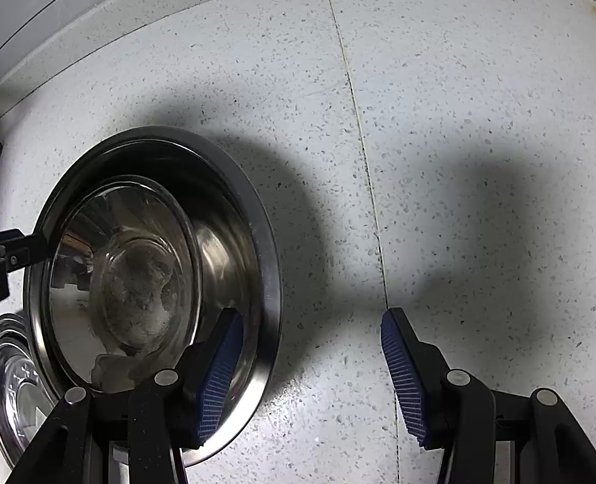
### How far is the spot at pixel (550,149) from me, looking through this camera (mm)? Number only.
150

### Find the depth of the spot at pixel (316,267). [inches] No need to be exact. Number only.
6

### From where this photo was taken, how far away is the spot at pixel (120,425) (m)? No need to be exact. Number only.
0.07

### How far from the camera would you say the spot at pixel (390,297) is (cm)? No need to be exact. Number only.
15

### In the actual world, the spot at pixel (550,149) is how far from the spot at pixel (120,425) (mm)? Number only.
249

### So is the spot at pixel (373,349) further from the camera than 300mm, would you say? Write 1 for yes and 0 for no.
0

